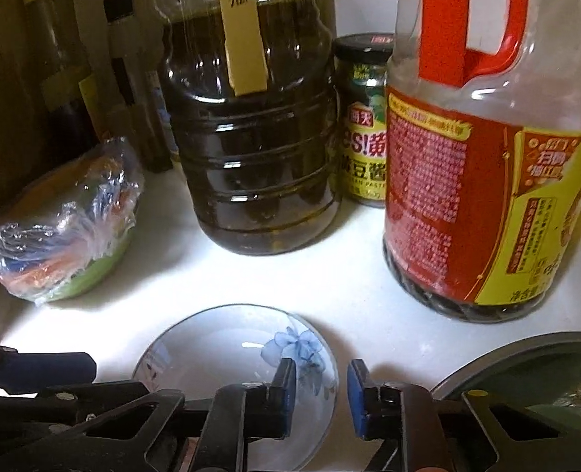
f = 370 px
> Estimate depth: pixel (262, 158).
8.8 in
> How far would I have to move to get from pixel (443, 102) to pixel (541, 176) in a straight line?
1.9 in
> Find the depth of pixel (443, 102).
5.1 in
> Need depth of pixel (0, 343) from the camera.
9.1 in
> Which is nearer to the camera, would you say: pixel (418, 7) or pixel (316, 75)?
pixel (418, 7)
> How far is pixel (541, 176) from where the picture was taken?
4.9 in
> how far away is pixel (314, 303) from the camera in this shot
8.7 in
